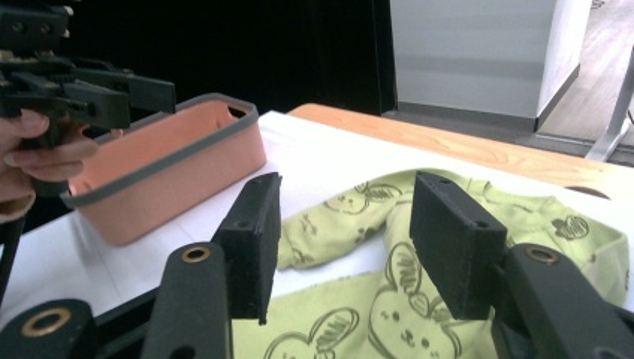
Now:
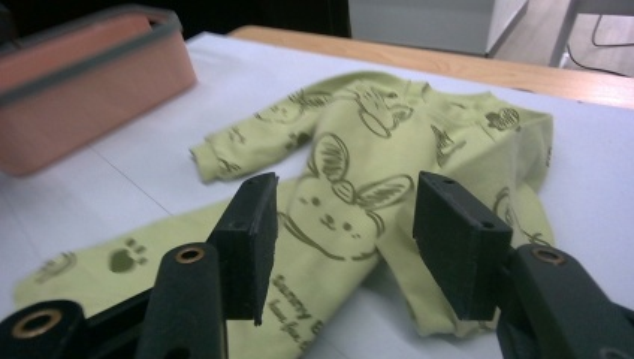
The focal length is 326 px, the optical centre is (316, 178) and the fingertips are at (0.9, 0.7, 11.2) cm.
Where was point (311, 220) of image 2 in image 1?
[393, 336]
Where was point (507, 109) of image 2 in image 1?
[574, 217]
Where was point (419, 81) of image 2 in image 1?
[480, 180]
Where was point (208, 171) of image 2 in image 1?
[284, 260]
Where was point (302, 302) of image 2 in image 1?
out of view
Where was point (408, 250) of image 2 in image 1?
out of view
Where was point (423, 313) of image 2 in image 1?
out of view
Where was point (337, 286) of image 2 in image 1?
out of view
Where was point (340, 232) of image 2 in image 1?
[419, 349]
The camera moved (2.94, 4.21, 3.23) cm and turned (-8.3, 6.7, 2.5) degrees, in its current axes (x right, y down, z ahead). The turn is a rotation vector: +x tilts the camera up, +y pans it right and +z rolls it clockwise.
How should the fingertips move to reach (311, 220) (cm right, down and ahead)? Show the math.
Match in image 1: (393, 336)
Lens distortion: small
With the camera's turn undone = (393, 336) rotated by (8.3, -6.7, -2.5) degrees = (356, 276)
Parallax in y = 276 - 220 = 56 px
Pixels from centre = 276 - 178 = 98 px
Depth = (focal length × move down - pixels from centre × move ahead) / parallax = (326 × 4.21 - 98 × 3.23) / 56 = (1372.46 - 316.54) / 56 = 1055.92 / 56 = 18.9 cm
Right of the camera = (x - centre x) × depth / focal length = (311 - 316) × 18.9 / 326 = -0.3 cm
Down from the camera = (y - centre y) × depth / focal length = (220 - 178) × 18.9 / 326 = 2.4 cm
Offset = (right, down, depth) - fingertips = (-0.3, 2.4, 18.9) - (0.9, 0.7, 11.2) = (-1.2, 1.7, 7.7) cm
Would closing now pinch that exact spot? no
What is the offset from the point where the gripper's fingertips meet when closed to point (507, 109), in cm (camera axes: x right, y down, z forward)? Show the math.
Match in image 1: (574, 217)
Lens distortion: small
With the camera's turn undone = (574, 217) rotated by (8.3, -6.7, -2.5) degrees = (516, 159)
Parallax in y = 159 - 109 = 50 px
Pixels from centre = 159 - 178 = -19 px
Depth = (focal length × move down - pixels from centre × move ahead) / parallax = (326 × 4.21 - (-19) × 3.23) / 50 = (1372.46 - (-61.37)) / 50 = 1433.83 / 50 = 28.7 cm
Right of the camera ≈ 17.0 cm
Down from the camera ≈ -6.1 cm
Offset = (right, down, depth) - fingertips = (17.0, -6.1, 28.7) - (0.9, 0.7, 11.2) = (16.1, -6.8, 17.5) cm
Would closing now pinch that exact spot? no
